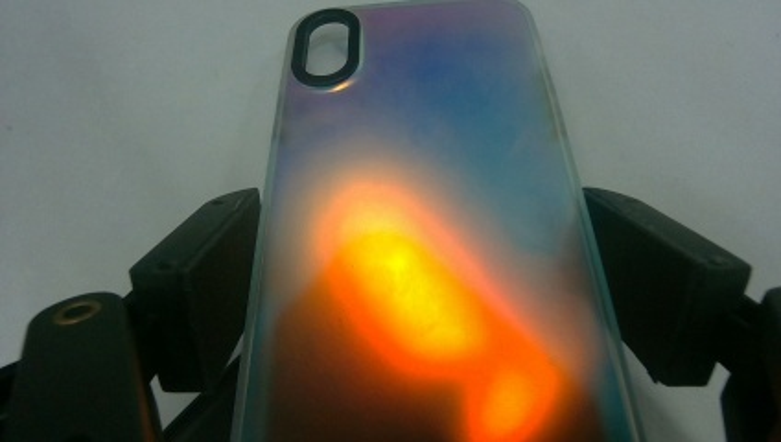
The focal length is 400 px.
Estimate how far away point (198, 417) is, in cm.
7.2
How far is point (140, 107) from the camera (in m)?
0.13
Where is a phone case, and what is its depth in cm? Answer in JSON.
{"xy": [431, 334], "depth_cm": 6.8}
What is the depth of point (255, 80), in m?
0.13
